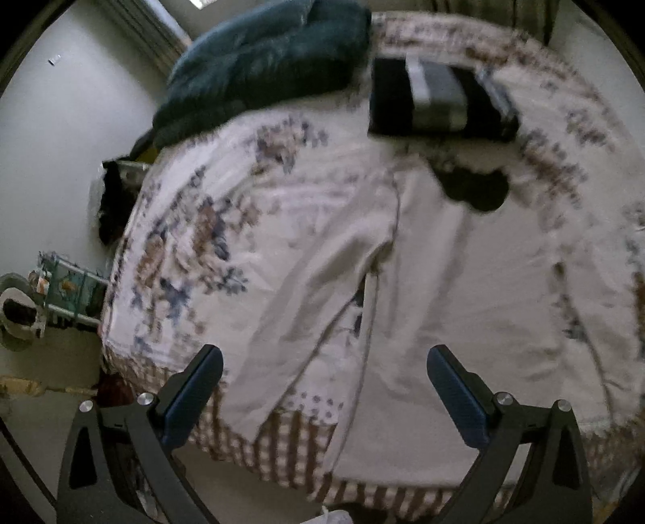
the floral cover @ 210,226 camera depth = 53.8 cm
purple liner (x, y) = not in frame
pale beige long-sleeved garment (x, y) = 464,282
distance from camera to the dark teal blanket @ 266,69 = 53.8 cm
